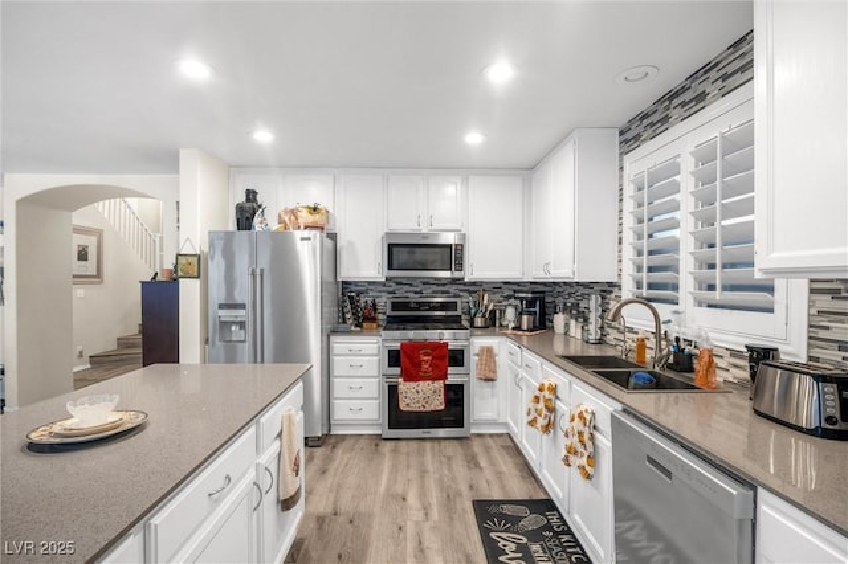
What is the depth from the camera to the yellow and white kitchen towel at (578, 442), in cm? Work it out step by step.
Edges: (583, 404), (583, 479)
True size across the line of sight: about 34.3 cm
Size in the image = 479 - 404 = 75 px
Focal length: about 380 px
Depth = focal length * true size / size in the image = 380 * 34.3 / 75 = 173.8 cm
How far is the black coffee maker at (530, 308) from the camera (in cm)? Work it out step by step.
Edges: (530, 292), (530, 330)
True size across the line of sight: about 36.2 cm
Size in the image = 330 - 292 = 38 px
Depth = focal length * true size / size in the image = 380 * 36.2 / 38 = 362.0 cm
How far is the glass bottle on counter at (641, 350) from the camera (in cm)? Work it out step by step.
Edges: (641, 335), (640, 364)
True size across the line of sight: about 16.9 cm
Size in the image = sqrt((641 - 640)^2 + (364 - 335)^2) = 29 px
Depth = focal length * true size / size in the image = 380 * 16.9 / 29 = 221.4 cm
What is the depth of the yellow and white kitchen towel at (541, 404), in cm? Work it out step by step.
Edges: (545, 380), (542, 434)
True size across the line of sight: about 31.4 cm
Size in the image = sqrt((545 - 542)^2 + (434 - 380)^2) = 54 px
Depth = focal length * true size / size in the image = 380 * 31.4 / 54 = 221.0 cm
